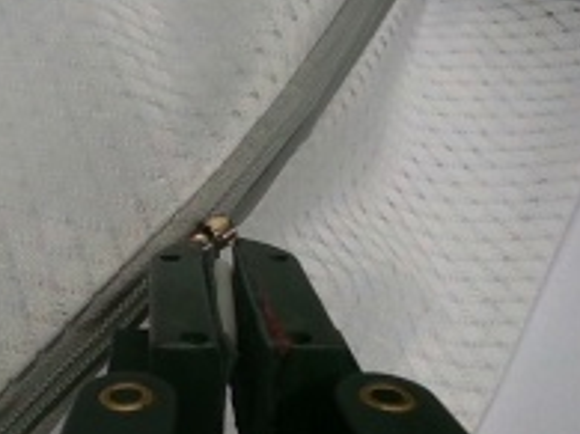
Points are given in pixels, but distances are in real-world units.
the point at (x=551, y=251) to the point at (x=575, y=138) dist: 0.042 m.
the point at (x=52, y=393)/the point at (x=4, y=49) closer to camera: The point at (x=52, y=393).
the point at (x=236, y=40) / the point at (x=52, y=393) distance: 0.114 m.
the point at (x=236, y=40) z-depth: 0.192 m.
